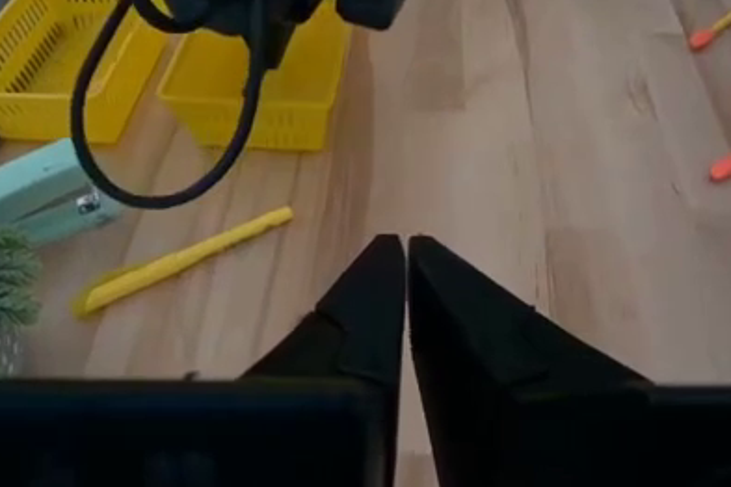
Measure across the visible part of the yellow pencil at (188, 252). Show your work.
Actual size ≈ 13.5 cm
Endpoints: (72, 307), (288, 206)
Size in pixels = √((288 - 72)² + (307 - 206)²) = 238 px
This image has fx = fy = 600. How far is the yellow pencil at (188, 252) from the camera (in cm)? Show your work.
Depth = focal length × actual size / size in pixels = 600 × 13.5 / 238 = 34.0 cm
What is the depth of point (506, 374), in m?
0.06
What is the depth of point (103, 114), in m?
0.40
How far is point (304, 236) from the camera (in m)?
0.37
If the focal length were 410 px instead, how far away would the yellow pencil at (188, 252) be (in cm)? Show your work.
Depth = focal length × actual size / size in pixels = 410 × 13.5 / 238 = 23.3 cm
